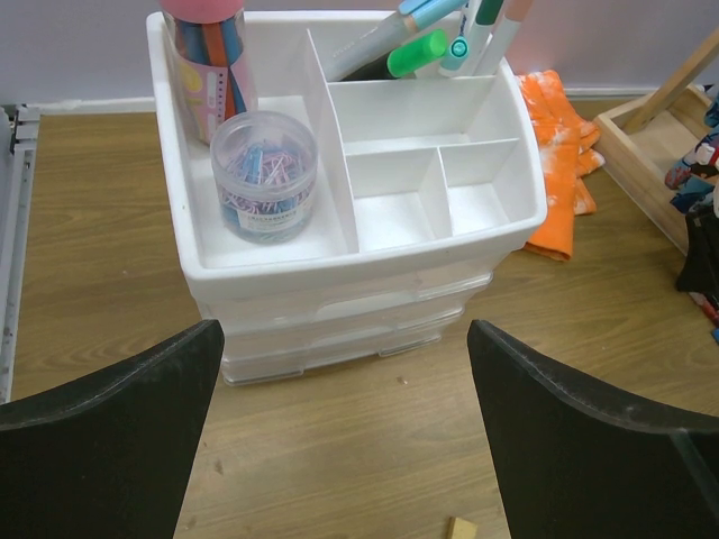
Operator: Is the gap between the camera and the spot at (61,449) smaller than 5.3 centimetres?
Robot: no
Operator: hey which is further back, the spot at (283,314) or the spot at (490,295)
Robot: the spot at (490,295)
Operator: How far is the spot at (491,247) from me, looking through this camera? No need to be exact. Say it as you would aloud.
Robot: thirty centimetres
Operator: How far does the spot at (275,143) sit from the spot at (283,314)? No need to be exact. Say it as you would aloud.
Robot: twelve centimetres
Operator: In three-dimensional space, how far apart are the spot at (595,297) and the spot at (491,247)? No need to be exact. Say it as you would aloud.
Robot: thirty-three centimetres
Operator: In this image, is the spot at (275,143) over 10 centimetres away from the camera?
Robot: yes
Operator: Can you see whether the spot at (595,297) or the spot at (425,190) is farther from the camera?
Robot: the spot at (595,297)
